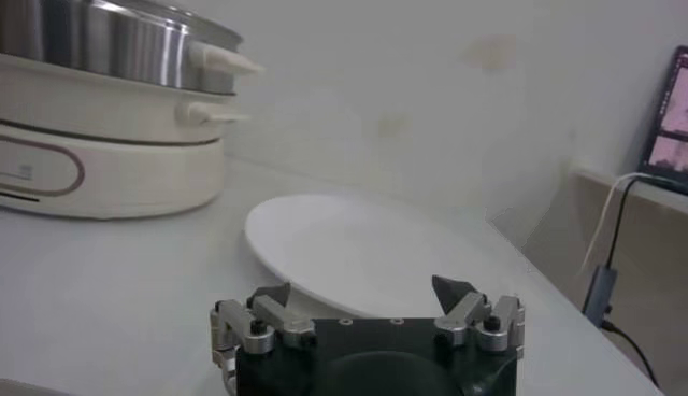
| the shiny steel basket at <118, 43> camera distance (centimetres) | 32.1 |
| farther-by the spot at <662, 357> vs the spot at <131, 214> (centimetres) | 43.9 |
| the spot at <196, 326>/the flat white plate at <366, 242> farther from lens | flat white plate at <366, 242> |
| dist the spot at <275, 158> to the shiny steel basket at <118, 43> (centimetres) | 44.1 |
